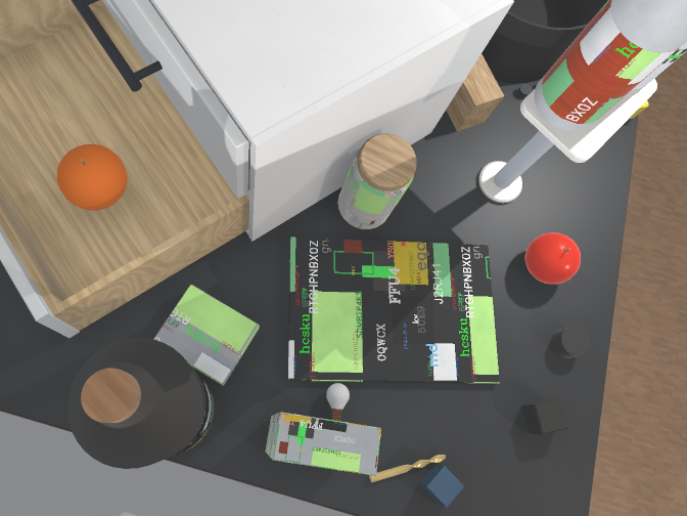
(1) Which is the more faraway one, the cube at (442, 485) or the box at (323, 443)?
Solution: cube
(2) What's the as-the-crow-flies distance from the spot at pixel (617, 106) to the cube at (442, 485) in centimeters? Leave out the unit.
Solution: 41.2
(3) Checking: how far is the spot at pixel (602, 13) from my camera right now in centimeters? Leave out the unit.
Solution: 44.6
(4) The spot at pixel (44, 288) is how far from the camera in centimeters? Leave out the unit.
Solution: 53.5
